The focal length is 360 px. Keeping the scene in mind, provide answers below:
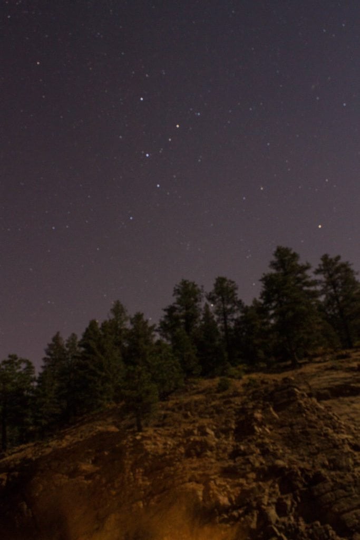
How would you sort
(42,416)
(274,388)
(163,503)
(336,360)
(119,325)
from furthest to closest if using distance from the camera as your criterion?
(119,325)
(42,416)
(336,360)
(274,388)
(163,503)

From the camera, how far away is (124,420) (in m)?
23.8

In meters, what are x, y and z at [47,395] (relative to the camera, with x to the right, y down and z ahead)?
(-14.29, 13.58, 39.03)

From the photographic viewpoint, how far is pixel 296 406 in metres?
20.1

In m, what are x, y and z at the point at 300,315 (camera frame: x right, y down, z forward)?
(10.96, 4.16, 32.97)

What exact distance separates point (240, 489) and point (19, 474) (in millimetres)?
12581

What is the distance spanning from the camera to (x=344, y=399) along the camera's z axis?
20.9 metres

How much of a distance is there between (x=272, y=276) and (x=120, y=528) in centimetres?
2495

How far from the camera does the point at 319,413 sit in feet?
64.0

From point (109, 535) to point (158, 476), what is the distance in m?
3.14

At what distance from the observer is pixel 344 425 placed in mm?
18641

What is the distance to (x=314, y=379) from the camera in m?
23.8

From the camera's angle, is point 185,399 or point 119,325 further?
point 119,325

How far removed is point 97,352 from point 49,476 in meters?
17.6

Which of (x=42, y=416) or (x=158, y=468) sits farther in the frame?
(x=42, y=416)

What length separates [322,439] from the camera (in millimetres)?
17875

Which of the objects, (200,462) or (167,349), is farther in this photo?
(167,349)

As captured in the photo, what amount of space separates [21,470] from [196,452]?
33.8 ft

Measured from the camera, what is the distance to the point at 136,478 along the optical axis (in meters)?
17.8

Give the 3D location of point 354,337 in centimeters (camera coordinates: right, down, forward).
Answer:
(2213, 859, 4584)

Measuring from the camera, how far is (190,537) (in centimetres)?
1516

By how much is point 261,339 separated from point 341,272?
12.9 meters

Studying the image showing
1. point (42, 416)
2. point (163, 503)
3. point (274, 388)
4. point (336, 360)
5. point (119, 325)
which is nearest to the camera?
point (163, 503)
